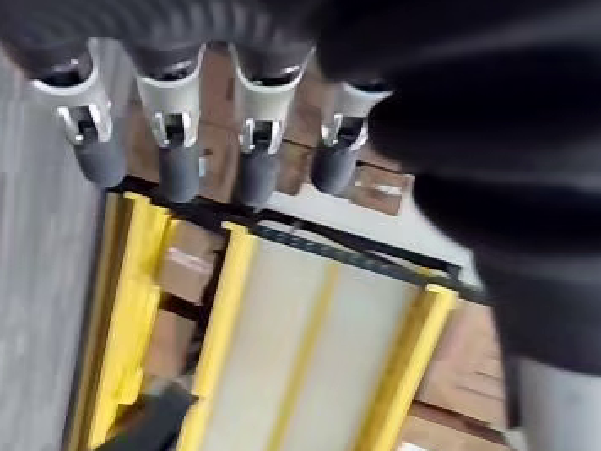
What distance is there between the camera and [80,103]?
0.16 meters

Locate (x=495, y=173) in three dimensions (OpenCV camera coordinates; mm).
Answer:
(26, -7, 79)

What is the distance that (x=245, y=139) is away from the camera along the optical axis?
19.7 centimetres

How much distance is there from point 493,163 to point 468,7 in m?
0.02

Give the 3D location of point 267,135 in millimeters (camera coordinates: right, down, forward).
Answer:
(-13, -31, 196)

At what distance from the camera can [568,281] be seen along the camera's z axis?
0.09 metres

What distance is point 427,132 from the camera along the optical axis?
0.262ft

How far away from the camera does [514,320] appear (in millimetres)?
100

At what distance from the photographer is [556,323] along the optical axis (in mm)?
93

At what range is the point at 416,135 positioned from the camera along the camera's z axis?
8.2 cm

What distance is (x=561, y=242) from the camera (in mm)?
84

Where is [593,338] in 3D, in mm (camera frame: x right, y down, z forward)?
(47, 19, 91)

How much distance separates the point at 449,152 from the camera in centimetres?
7.8

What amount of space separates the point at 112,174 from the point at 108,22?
96 mm

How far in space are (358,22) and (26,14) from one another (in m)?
0.08

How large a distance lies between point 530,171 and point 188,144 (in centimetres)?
14.1
